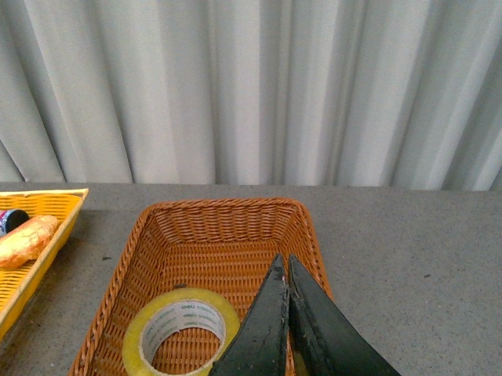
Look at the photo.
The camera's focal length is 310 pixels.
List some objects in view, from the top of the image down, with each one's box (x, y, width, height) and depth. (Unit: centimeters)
yellow tray: [0, 189, 89, 150], 41.4 cm
brown basket: [68, 198, 264, 178], 46.7 cm
dark blue can: [0, 209, 29, 28], 46.6 cm
orange bread: [0, 215, 58, 53], 41.9 cm
yellow tape roll: [122, 288, 118, 88], 32.8 cm

